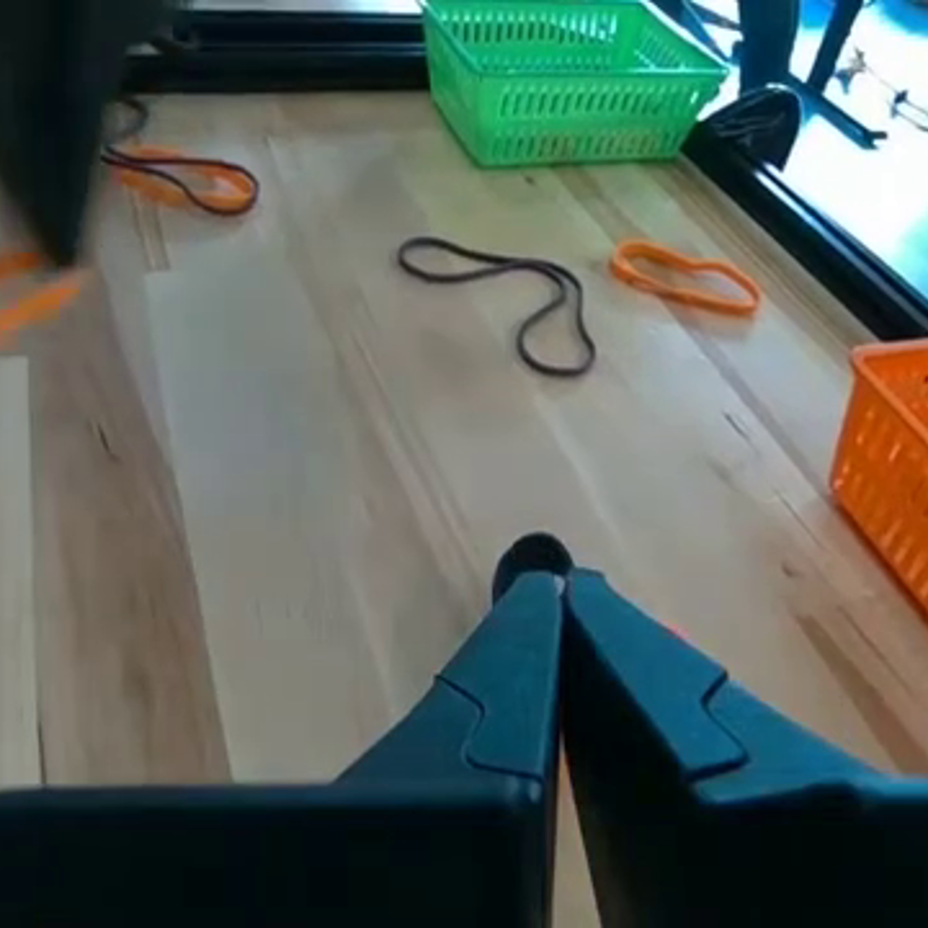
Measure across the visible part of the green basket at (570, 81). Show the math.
Real size ≈ 16.0 cm
Opposite edges: (431, 83), (720, 83)
Size in pixels = 720 − 431 = 289 px
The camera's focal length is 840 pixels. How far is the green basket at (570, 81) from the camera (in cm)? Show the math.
Distance = focal length × real size ÷ size in pixels = 840 × 16.0 ÷ 289 = 46.5 cm
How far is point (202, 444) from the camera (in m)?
0.287
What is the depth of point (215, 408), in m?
0.301
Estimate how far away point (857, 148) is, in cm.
274.9
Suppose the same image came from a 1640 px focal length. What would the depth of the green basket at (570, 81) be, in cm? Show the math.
Distance = focal length × real size ÷ size in pixels = 1640 × 16.0 ÷ 289 = 90.8 cm
